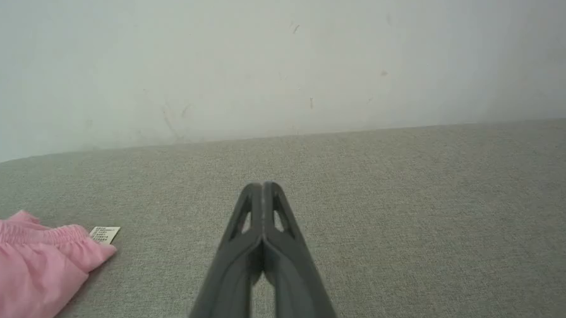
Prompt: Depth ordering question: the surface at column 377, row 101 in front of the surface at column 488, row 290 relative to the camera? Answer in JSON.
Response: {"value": false}

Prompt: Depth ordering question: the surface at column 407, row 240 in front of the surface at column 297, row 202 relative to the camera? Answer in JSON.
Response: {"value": true}

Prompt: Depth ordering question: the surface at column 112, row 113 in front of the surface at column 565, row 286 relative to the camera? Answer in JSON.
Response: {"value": false}

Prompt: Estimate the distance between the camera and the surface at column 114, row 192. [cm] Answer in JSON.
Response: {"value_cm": 34.3}

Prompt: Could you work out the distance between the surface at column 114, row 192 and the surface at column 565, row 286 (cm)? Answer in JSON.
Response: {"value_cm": 42.1}

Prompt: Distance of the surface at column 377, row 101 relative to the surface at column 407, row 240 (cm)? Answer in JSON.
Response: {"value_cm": 35.7}

